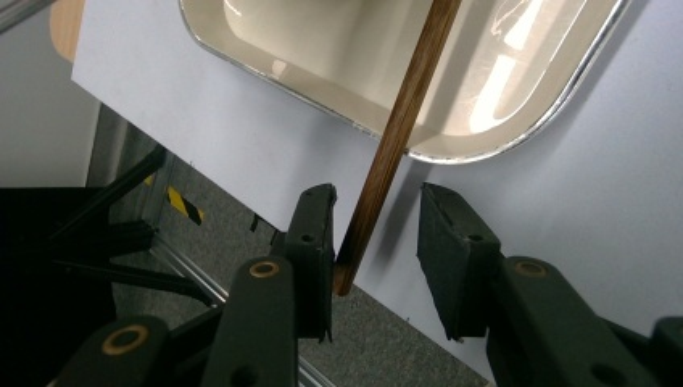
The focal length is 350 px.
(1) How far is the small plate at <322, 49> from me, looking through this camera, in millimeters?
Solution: Approximately 129 mm
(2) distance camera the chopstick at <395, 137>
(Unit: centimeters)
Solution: Approximately 8.3 cm
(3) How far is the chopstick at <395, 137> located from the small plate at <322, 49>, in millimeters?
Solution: Approximately 64 mm
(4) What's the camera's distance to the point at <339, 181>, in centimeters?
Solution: Approximately 13.2 cm
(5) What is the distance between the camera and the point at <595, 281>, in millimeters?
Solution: Approximately 95 mm
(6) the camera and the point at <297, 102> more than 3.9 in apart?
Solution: Yes
